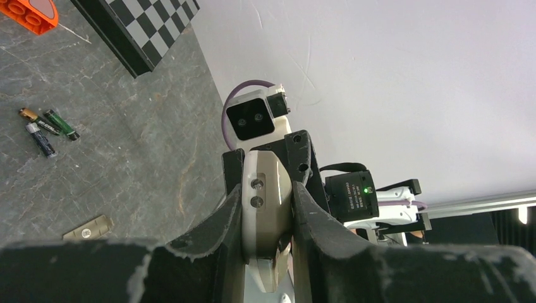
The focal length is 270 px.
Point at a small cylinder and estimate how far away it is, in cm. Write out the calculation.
Position in the image: (40, 139)
Edge pixels: (29, 123), (52, 156)
Span in the image = sqrt((52 - 29)**2 + (156 - 123)**2) = 40 px
Physical span ~ 4.1 cm
Depth = focal length * physical span / span in the image = 270 * 4.1 / 40 = 27.7 cm
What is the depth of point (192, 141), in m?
0.58
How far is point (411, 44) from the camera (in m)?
0.65
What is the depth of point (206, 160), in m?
0.62
